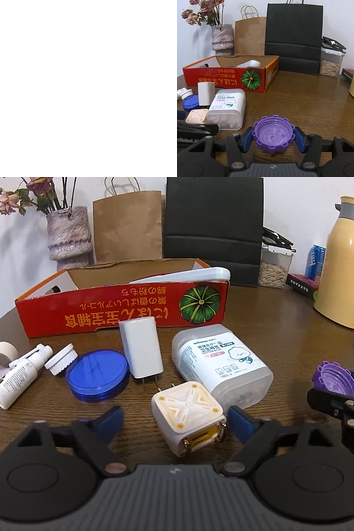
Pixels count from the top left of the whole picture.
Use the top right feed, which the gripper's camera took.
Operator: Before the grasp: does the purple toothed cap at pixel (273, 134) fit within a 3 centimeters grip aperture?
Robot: no
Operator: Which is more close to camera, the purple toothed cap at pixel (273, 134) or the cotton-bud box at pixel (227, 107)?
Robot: purple toothed cap
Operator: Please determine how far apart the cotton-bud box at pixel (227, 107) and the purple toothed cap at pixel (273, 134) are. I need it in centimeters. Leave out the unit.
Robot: 9.8
